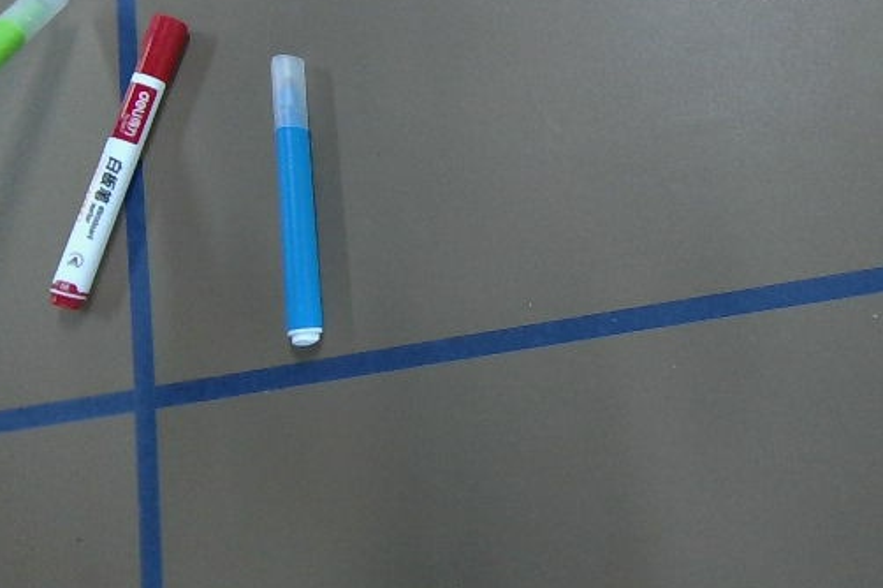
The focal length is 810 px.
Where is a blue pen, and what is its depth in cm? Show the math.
Pixel: (298, 205)
Endpoints: (289, 54), (305, 348)
Size in the image = √((305 − 289)² + (348 − 54)²) = 294 px
True size ≈ 13.6 cm
Depth = focal length × true size / size in the image = 810 × 13.6 / 294 = 37.5 cm
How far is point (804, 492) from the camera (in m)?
0.320
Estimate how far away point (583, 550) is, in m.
0.327
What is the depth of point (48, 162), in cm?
39.7
